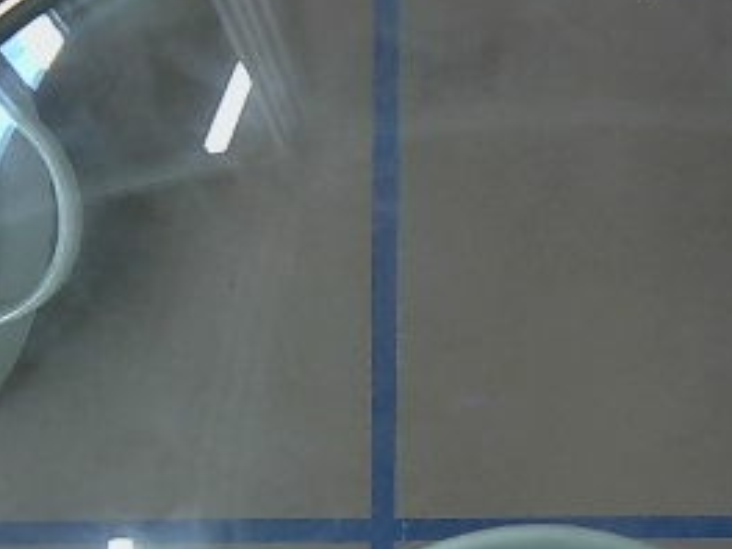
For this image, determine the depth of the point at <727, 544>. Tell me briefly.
Roughly 522 millimetres from the viewpoint.

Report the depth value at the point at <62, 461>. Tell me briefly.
438 millimetres from the camera.

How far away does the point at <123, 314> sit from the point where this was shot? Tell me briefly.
Somewhere near 438 millimetres.

